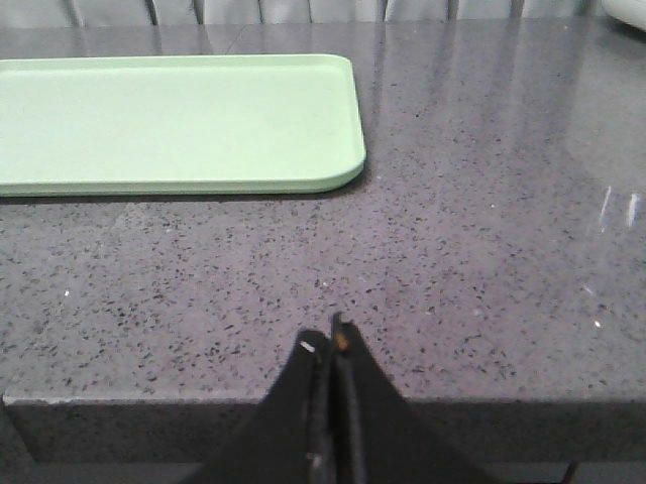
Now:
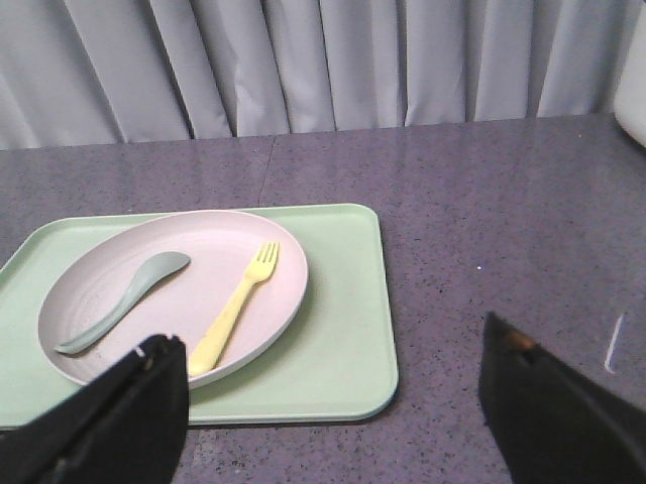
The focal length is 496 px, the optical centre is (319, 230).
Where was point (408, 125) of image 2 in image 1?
[388, 20]
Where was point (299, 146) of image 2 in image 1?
[270, 30]
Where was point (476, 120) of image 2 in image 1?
[459, 18]
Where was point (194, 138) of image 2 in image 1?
[156, 24]
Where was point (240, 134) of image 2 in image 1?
[207, 22]
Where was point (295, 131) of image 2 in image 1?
[266, 21]
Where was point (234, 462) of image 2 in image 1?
[166, 224]
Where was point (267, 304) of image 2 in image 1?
[222, 119]
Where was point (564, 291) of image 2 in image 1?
[552, 116]
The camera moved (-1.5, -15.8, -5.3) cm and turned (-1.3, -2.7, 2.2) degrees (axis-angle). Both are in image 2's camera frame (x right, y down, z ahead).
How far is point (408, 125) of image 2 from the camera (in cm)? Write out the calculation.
Match in image 1: (388, 20)
Lens distortion: small
Without the rotation = (388, 20) rotated by (1.3, 2.7, -2.2) degrees = (404, 2)
Shift in y = 2 − 125 = -123 px
Pixels from centre = 2 − 230 = -228 px
Depth = (focal length × move down − pixels from centre × move ahead) / shift = (496 × (-15.8) − (-228) × (-5.3)) / (-123) = (-7836.8 − 1208.4) / (-123) = -9045.2 / (-123) = 73.5 cm
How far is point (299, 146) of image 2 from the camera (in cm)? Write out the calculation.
Match in image 1: (270, 30)
Lens distortion: small
Without the rotation = (270, 30) rotated by (1.3, 2.7, -2.2) degrees = (285, 19)
Shift in y = 19 − 146 = -127 px
Pixels from centre = 19 − 230 = -211 px
Depth = (focal length × move down − pixels from centre × move ahead) / shift = (496 × (-15.8) − (-211) × (-5.3)) / (-127) = (-7836.8 − 1118.3) / (-127) = -8955.1 / (-127) = 70.5 cm
